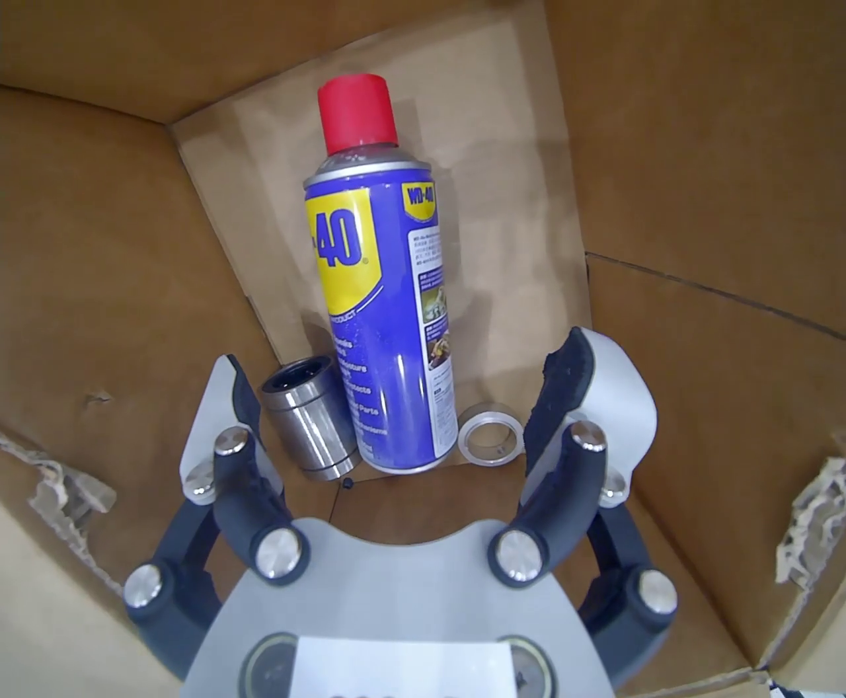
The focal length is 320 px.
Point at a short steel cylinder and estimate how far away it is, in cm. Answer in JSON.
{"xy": [307, 416], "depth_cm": 19.0}
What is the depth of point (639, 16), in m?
0.091
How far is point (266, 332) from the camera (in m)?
0.225
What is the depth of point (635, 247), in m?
0.138
